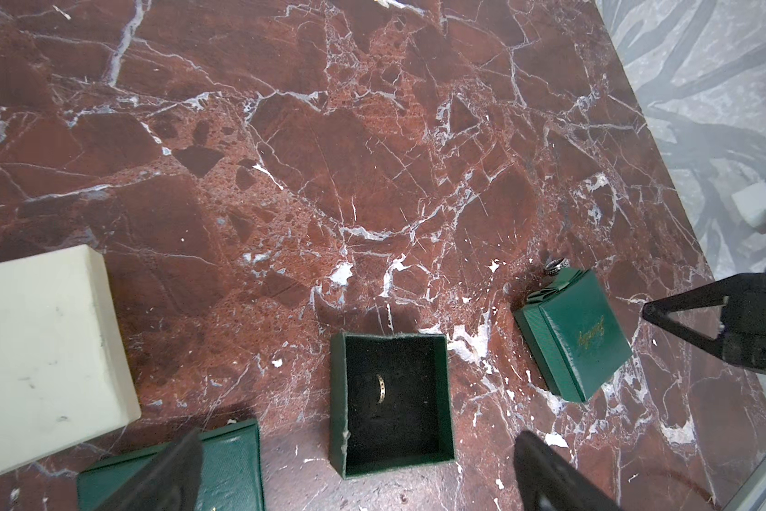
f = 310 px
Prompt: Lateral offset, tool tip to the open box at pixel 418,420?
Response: right by 4.2 cm

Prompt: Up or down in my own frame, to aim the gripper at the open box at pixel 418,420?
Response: down

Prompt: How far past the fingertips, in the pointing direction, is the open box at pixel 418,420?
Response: 9.1 cm

